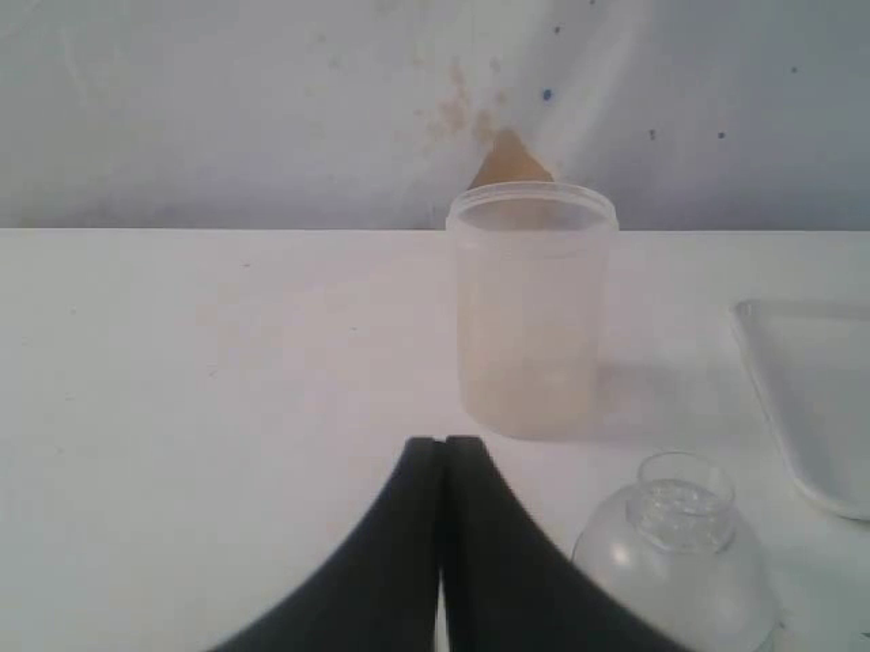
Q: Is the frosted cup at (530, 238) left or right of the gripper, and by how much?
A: right: 5.0 cm
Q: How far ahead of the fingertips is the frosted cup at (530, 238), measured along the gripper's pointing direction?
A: 23.7 cm
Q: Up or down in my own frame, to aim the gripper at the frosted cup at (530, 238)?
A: down
